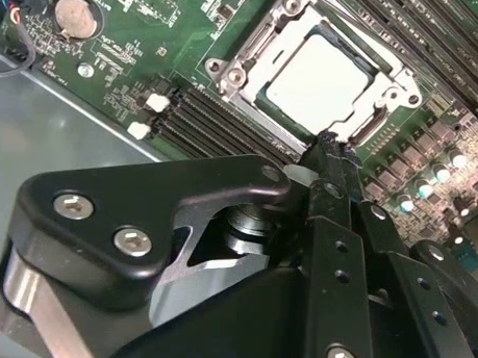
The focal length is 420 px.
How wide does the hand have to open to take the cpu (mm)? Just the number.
42
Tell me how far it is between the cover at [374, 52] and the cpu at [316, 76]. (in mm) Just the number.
33
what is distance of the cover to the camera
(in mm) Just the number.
213
